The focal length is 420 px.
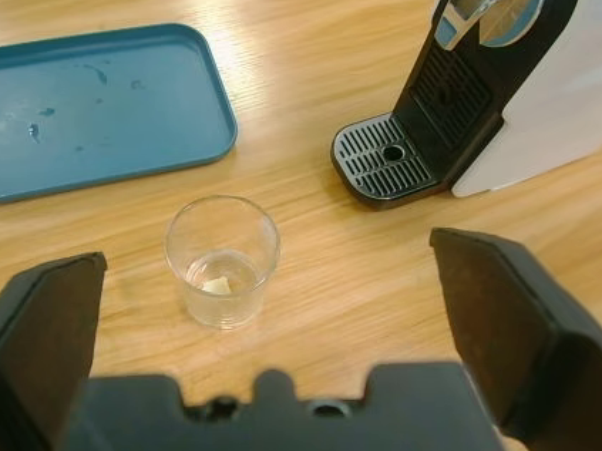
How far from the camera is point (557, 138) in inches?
15.02

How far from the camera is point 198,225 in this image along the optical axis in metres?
0.285

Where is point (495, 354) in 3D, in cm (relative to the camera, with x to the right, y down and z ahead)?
(4.0, 2.7, 8.9)

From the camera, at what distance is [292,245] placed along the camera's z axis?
1.192 feet

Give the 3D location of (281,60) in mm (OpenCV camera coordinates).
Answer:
(-22, -169, 465)

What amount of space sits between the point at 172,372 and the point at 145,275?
0.081 m

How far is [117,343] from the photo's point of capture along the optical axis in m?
0.296

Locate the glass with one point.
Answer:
[221, 259]

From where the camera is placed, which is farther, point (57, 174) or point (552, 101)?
point (57, 174)

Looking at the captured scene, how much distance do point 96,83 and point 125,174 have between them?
11.4cm

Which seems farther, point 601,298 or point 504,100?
point 601,298

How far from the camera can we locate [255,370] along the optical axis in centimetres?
30.4

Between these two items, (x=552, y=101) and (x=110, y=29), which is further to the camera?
(x=110, y=29)

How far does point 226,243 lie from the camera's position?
34.5cm

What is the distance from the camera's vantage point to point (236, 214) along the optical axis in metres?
0.285

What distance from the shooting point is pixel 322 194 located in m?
0.393

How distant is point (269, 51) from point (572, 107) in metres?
0.280

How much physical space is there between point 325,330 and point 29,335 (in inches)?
10.64
